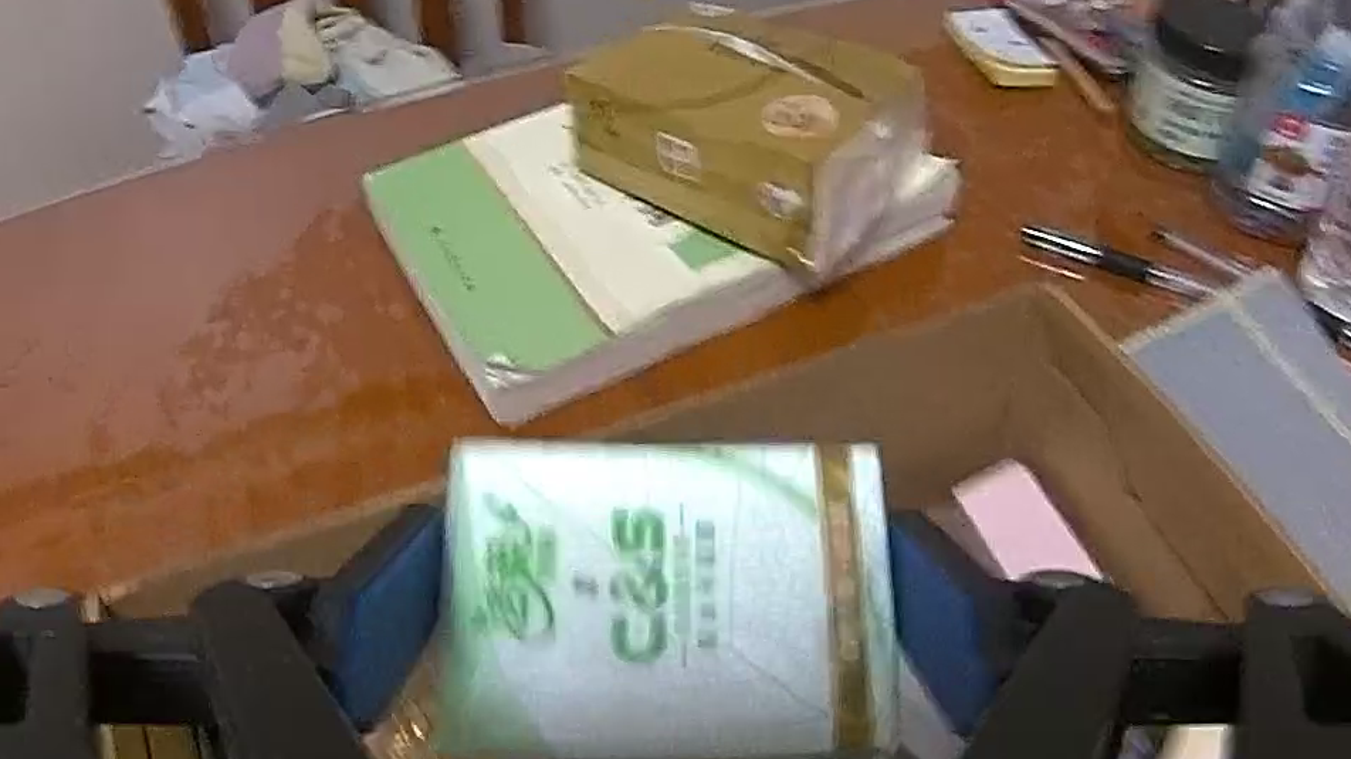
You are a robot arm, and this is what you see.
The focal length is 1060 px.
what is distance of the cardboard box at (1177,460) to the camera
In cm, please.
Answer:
It's 27.0 centimetres away.
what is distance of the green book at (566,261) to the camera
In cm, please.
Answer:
It's 44.7 centimetres away.
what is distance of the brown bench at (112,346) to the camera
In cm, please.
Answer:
It's 44.3 centimetres away.
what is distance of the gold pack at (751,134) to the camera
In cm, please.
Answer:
It's 41.0 centimetres away.
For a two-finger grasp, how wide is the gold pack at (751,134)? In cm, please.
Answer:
Roughly 9.4 centimetres.
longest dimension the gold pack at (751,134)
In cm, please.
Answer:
That's around 14.4 centimetres.
